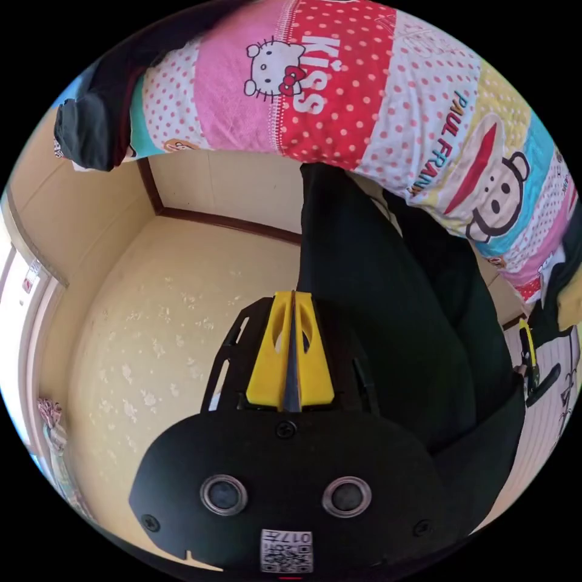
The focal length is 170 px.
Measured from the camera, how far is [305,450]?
4.1cm

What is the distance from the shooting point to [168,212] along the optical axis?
1137mm

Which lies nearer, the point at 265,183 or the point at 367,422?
the point at 367,422

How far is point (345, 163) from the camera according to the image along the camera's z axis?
19.8cm

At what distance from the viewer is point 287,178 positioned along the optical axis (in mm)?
799

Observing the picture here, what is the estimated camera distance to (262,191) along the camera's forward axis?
895 millimetres

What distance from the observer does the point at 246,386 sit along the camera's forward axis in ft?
0.214

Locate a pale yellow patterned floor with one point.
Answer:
[163, 339]

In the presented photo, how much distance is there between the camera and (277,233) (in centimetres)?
112.5

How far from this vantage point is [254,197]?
0.937m

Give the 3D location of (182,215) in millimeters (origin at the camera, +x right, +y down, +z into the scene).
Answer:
(-902, -662, 1127)

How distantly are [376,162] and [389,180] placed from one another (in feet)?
0.125

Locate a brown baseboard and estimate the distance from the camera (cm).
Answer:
[230,223], 112.0 cm

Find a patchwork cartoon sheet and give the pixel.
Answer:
[364, 91]

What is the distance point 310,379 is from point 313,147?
27.1 centimetres

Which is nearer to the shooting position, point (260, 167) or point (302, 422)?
point (302, 422)

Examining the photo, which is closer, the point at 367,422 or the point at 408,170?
the point at 367,422

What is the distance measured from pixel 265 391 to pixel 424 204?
337 mm

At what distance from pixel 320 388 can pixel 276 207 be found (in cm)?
108.6

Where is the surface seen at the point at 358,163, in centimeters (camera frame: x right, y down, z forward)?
(9.3, -19.0, 18.8)
